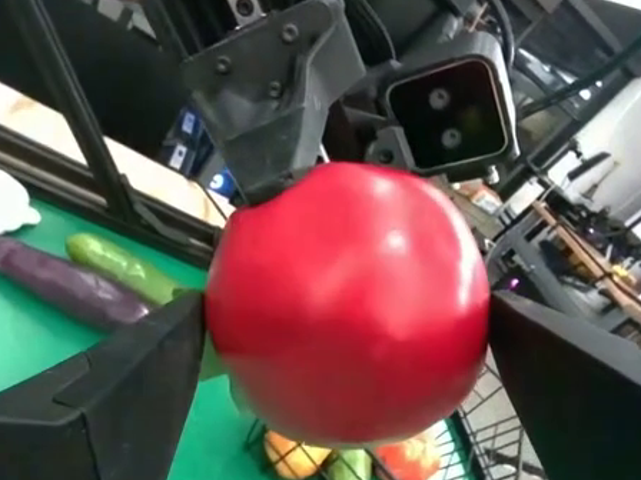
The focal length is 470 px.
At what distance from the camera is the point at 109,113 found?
1.360 meters

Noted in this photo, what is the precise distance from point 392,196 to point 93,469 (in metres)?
0.069

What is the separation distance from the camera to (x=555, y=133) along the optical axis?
5.067 metres

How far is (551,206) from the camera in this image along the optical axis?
382.4cm

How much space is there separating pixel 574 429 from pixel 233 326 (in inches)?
2.53

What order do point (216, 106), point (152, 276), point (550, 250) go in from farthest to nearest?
1. point (550, 250)
2. point (152, 276)
3. point (216, 106)

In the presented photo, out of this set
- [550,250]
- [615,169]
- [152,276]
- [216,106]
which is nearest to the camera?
[216,106]

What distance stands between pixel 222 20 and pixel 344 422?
128mm

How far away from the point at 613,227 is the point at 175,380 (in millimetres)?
4129

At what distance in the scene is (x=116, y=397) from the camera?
0.066 m

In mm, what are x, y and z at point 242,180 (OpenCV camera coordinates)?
(-18, -14, 106)

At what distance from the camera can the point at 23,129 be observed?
529 millimetres

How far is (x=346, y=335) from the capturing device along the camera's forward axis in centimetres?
8.7

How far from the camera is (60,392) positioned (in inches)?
2.43

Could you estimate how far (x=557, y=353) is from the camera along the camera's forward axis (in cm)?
8.2

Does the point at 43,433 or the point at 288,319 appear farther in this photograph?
the point at 288,319

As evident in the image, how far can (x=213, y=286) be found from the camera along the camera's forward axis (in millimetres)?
100

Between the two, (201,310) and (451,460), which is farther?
(451,460)

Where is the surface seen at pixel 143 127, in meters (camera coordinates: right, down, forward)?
(-0.539, -0.343, 1.408)

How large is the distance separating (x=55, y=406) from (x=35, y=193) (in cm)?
49.1

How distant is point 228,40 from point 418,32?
0.120m

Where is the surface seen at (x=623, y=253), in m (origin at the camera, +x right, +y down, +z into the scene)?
(2.292, 0.103, 3.532)

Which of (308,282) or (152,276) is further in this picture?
(152,276)
